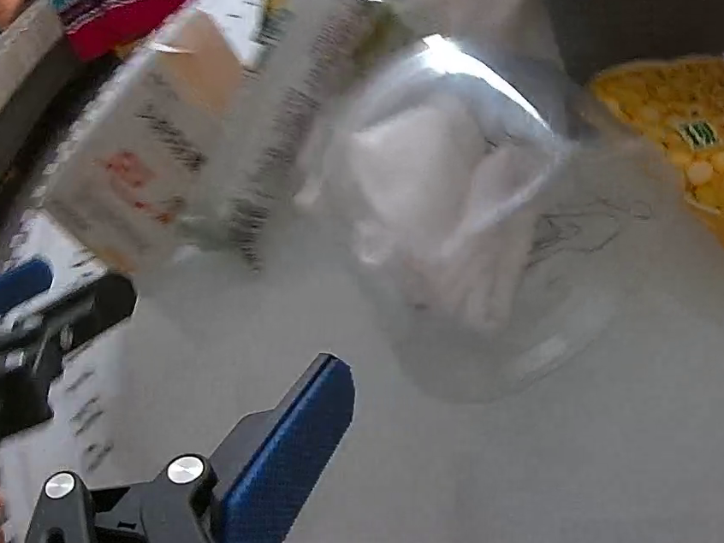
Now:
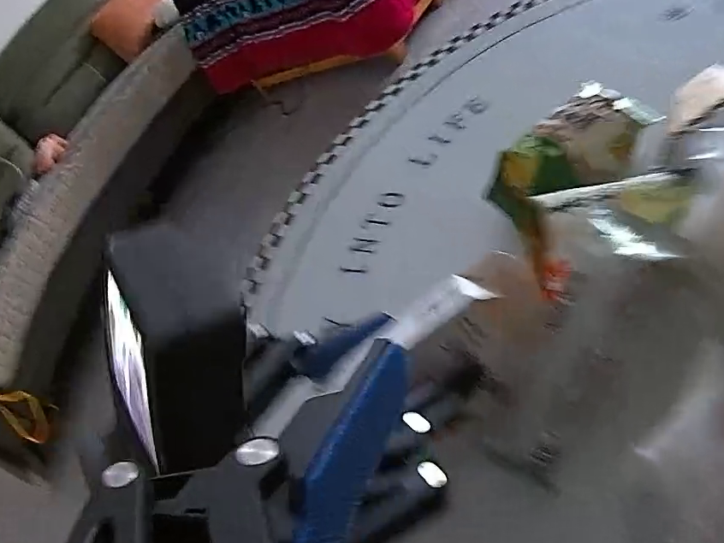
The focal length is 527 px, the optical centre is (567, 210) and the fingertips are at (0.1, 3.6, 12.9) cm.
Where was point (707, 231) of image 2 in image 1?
out of view
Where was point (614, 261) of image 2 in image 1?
out of view
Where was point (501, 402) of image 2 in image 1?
[199, 174]
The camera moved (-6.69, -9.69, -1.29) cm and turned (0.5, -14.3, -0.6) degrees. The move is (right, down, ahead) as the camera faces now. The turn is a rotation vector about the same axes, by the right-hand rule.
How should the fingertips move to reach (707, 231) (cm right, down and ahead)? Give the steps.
Same point in image 1: out of view, so can't triangulate
Estimated depth ≈ 20.5 cm
Right of the camera ≈ 5.6 cm
Down from the camera ≈ 0.8 cm
Offset = (right, down, depth) - fingertips = (5.6, 0.8, 20.5) - (0.1, 3.6, 12.9) = (5.5, -2.8, 7.6) cm
Is that point where the fingertips would close? no
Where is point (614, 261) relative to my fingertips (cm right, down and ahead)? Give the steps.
Same point in image 1: out of view, so can't triangulate
Estimated depth ≈ 22.9 cm
Right of the camera = (x - centre x) * depth / focal length = (614 - 567) * 22.9 / 527 = 2.0 cm
Down from the camera = (y - centre y) * depth / focal length = (261 - 210) * 22.9 / 527 = 2.2 cm
Offset = (right, down, depth) - fingertips = (2.0, 2.2, 22.9) - (0.1, 3.6, 12.9) = (1.9, -1.4, 10.0) cm
Is that point where the fingertips would close? no
